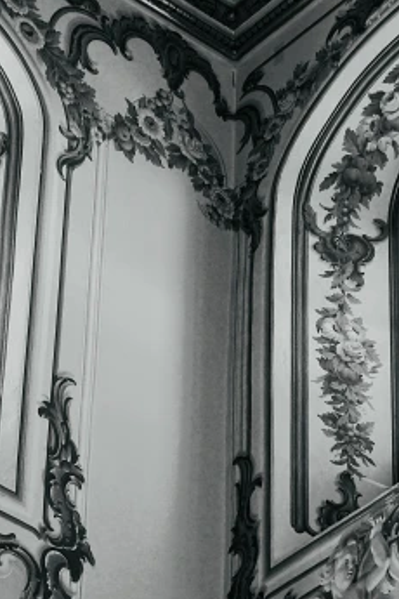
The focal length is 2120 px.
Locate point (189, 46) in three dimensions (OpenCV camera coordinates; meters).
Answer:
(-0.04, -0.92, 7.73)

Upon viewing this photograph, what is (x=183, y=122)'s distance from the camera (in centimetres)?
748

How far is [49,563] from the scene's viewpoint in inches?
246

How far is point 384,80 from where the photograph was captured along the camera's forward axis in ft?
23.9

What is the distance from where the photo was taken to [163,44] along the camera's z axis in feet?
25.1

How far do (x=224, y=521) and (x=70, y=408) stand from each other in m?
0.64

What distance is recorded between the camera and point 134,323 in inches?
272

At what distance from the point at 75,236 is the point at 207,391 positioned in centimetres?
67

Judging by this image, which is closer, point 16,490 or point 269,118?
point 16,490

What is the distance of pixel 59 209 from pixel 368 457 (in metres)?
1.28

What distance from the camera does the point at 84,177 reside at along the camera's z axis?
705 centimetres

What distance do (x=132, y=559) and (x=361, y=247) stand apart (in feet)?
4.71

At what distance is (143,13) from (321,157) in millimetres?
903

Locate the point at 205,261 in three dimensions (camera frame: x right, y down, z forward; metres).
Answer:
(0.02, -0.13, 7.26)

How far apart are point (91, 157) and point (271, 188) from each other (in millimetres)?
658

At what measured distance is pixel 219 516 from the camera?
676 centimetres

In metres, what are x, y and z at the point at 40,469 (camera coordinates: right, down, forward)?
(-0.47, 0.51, 6.39)

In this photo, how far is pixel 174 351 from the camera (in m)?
6.98

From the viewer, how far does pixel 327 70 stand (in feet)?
24.3
